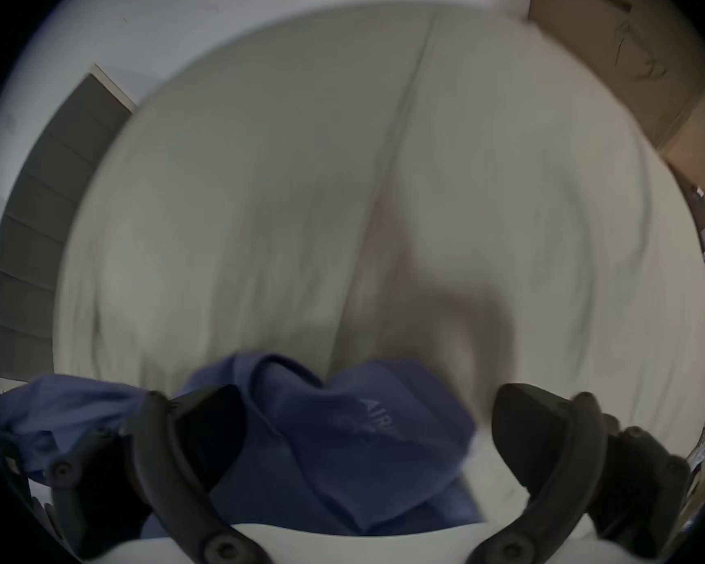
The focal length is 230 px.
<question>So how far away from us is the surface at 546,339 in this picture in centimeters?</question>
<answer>8.2cm from the camera.</answer>
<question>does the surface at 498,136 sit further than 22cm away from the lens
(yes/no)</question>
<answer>No</answer>
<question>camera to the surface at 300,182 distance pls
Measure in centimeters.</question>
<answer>12.4cm or so.</answer>
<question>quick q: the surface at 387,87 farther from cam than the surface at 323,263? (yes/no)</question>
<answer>Yes</answer>
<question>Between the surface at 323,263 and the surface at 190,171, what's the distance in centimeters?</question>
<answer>My estimate is 15.8cm.</answer>
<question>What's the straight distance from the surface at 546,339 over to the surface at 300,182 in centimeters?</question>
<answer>15.4cm</answer>
